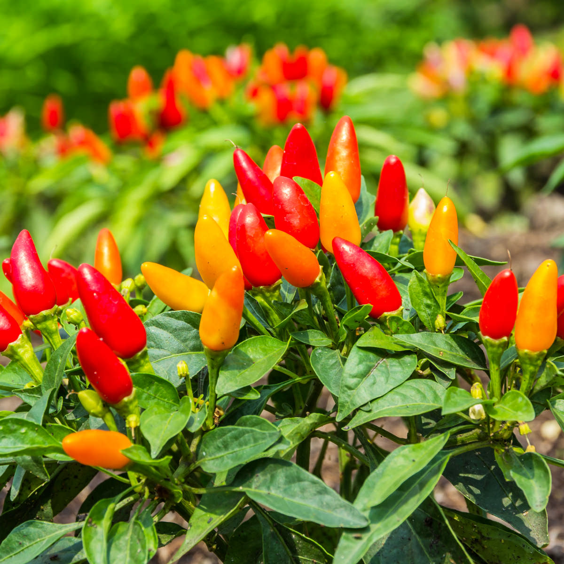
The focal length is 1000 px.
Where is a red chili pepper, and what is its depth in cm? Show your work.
Location: (110, 313)
Opposite edges: (79, 266), (136, 353)
Size in pixels = √((136 - 79)² + (353 - 266)²) = 104 px
Actual size ≈ 3.5 cm
Distance from the camera = focal length × actual size / size in pixels = 1000 × 3.5 / 104 = 33.7 cm
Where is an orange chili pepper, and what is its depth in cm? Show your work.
Location: (223, 311)
Opposite edges: (213, 349), (234, 266)
Size in pixels = √((234 - 213)² + (349 - 266)²) = 86 px
Actual size ≈ 2.9 cm
Distance from the camera = focal length × actual size / size in pixels = 1000 × 2.9 / 86 = 33.7 cm
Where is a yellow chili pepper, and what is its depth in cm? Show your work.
Location: (537, 310)
Opposite edges: (529, 350), (547, 260)
Size in pixels = √((547 - 529)² + (350 - 260)²) = 92 px
Actual size ≈ 3.0 cm
Distance from the camera = focal length × actual size / size in pixels = 1000 × 3.0 / 92 = 32.6 cm
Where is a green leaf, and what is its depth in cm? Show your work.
Location: (296, 493)
Opposite edges: (239, 471), (366, 521)
Size in pixels = √((366 - 239)² + (521 - 471)²) = 136 px
Actual size ≈ 4.4 cm
Distance from the camera = focal length × actual size / size in pixels = 1000 × 4.4 / 136 = 32.4 cm
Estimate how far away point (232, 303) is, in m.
0.331
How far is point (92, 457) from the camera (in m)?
0.319
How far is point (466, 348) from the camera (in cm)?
35.1
